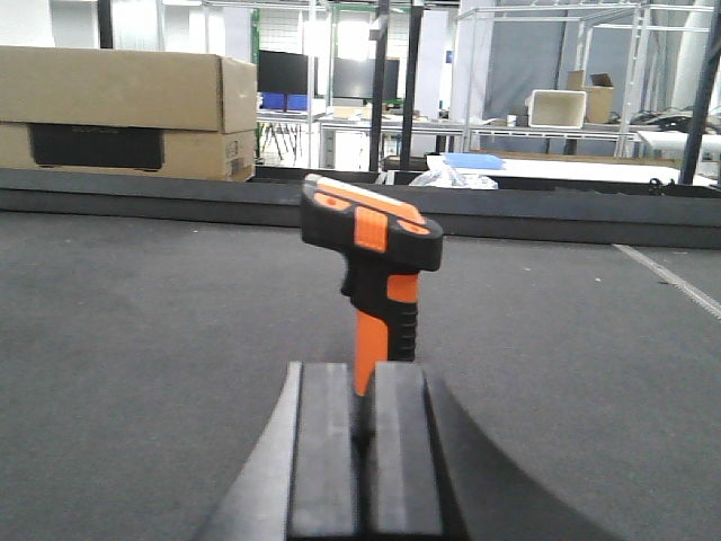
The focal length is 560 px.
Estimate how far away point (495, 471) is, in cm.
8.4
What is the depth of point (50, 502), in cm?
34.0
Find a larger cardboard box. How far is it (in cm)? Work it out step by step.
Location: (96, 87)
Edge pixels: (125, 125), (129, 51)
Span in pixels = sqrt((129 - 125)^2 + (125 - 51)^2) = 74 px
Physical span: about 12.9 cm
Distance = focal length * physical span / span in pixels = 560 * 12.9 / 74 = 97.6 cm
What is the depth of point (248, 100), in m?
1.19
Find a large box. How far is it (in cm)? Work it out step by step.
Location: (79, 149)
Edge pixels: (126, 173), (128, 128)
Span in pixels = sqrt((128 - 126)^2 + (173 - 128)^2) = 45 px
Physical span: about 8.3 cm
Distance = focal length * physical span / span in pixels = 560 * 8.3 / 45 = 103.3 cm
